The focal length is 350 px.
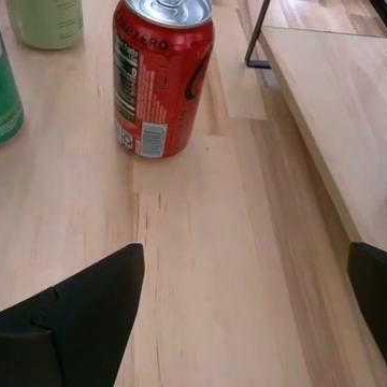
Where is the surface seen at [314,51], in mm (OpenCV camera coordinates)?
(126, -147, 354)

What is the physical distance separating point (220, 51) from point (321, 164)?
20.0 centimetres

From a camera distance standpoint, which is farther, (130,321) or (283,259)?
(283,259)

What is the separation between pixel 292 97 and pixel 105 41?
0.666 ft

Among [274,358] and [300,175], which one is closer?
[274,358]

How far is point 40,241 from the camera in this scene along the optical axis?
0.799 ft

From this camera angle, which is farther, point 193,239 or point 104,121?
point 104,121

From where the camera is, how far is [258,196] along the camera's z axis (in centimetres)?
29.5

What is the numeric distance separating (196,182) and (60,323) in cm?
23.4

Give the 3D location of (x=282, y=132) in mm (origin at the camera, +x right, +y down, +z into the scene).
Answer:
(89, -61, 345)

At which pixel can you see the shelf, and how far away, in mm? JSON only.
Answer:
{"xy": [361, 118], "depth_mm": 307}

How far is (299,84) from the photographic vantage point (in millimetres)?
318

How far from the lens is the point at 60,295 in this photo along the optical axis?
0.07m

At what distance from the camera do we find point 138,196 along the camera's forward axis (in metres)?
0.28

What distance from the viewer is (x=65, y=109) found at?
31.2cm

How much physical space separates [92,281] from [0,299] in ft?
0.57

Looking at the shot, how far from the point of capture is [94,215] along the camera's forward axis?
261 mm

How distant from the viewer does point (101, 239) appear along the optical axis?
0.25 metres
